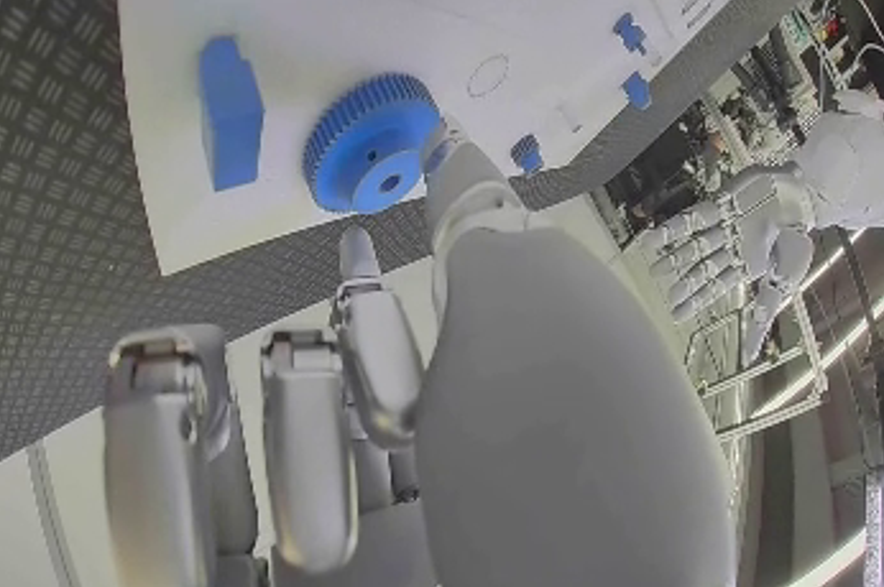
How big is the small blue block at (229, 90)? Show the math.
True span ≈ 3.3 cm
Endpoints: (224, 36), (240, 185)
Span in the image = √((240 - 224)² + (185 - 36)²) = 150 px
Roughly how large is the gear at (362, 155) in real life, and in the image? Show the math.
True span ≈ 5.5 cm
Endpoints: (317, 201), (427, 91)
Span in the image = √((427 - 317)² + (201 - 91)²) = 156 px
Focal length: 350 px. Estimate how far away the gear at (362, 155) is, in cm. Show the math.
Depth = focal length × true span / span in the image = 350 × 5.5 / 156 = 12.3 cm
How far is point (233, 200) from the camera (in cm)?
12.5
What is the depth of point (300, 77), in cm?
9.6
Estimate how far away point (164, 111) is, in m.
0.073
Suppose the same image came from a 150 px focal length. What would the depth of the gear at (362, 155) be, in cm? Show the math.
Depth = focal length × true span / span in the image = 150 × 5.5 / 156 = 5.3 cm
